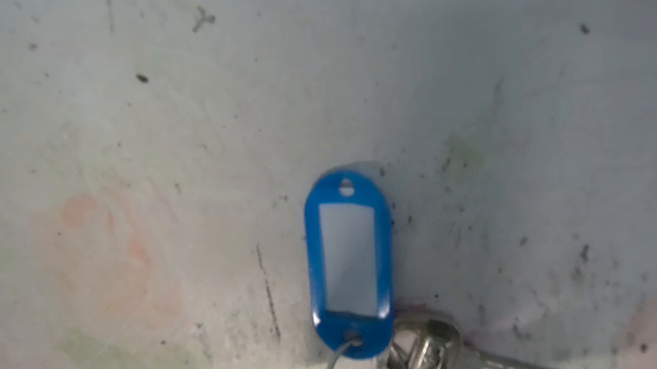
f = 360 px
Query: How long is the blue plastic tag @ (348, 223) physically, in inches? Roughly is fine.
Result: 2
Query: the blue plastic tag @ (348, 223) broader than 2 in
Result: no
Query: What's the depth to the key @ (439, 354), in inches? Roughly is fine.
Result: 4
